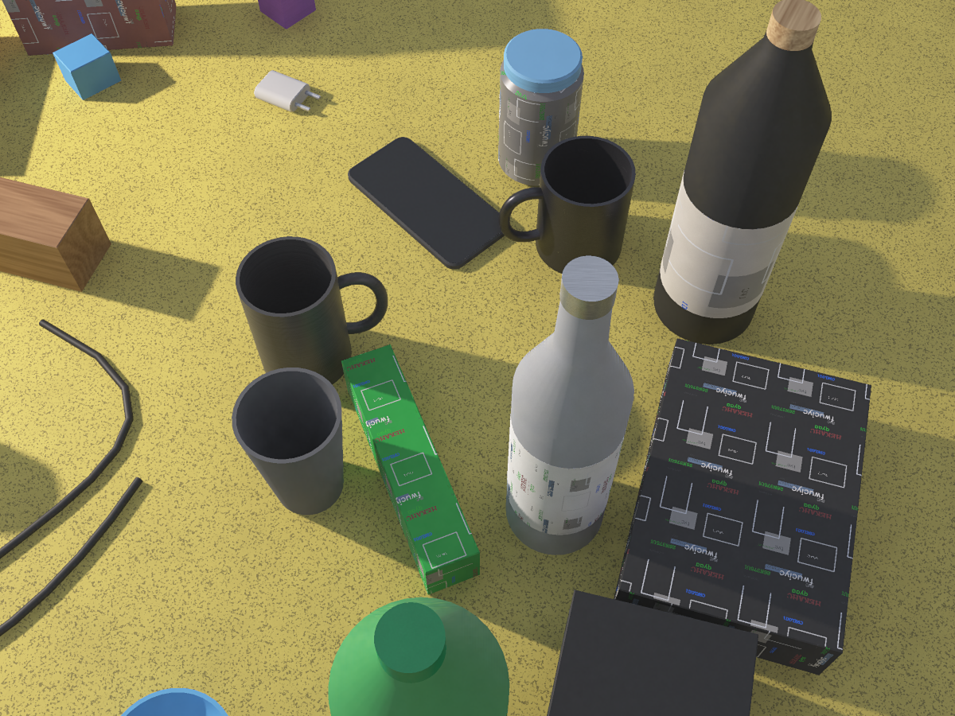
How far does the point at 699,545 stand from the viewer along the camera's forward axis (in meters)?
0.719

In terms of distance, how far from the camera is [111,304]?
0.898 m

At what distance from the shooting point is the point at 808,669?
0.723 m

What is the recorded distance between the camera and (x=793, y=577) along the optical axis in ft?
2.317

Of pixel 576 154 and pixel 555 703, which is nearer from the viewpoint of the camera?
pixel 555 703

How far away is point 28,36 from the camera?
3.431 feet

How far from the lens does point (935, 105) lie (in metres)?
1.027

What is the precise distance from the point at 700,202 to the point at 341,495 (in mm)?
353

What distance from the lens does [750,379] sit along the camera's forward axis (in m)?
0.791

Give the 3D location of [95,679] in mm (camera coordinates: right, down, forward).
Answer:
(-272, 228, 726)

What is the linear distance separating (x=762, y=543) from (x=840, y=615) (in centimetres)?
6.8

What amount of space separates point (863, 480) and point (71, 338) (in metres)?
0.665

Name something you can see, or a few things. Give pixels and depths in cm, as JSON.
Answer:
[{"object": "bottle", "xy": [568, 418], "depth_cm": 60.7}, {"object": "mug", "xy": [296, 287], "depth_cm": 84.6}]

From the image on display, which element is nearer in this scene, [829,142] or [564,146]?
[564,146]

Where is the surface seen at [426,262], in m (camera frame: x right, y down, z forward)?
(-0.046, -0.087, 0.923)

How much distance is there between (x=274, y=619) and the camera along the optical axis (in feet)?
2.457

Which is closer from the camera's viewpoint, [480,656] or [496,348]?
[480,656]

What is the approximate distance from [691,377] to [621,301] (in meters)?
0.132
